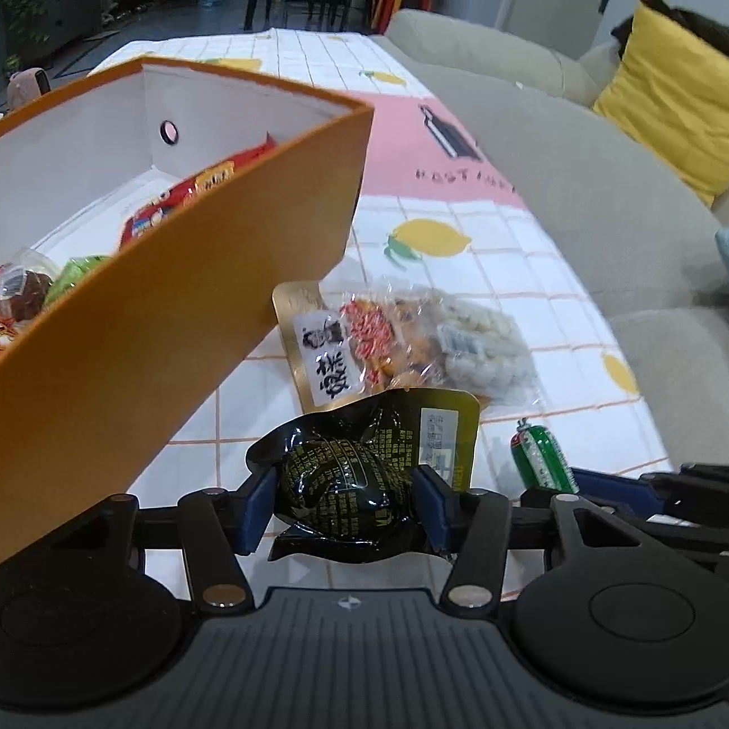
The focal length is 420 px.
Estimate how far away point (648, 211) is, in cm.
46.8
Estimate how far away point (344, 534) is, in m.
0.137
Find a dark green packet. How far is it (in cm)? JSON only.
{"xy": [341, 464], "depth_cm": 14.0}
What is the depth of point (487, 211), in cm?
35.0
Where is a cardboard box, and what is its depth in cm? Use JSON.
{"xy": [70, 414], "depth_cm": 11.9}
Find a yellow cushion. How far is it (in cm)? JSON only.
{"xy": [644, 100], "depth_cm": 62.8}
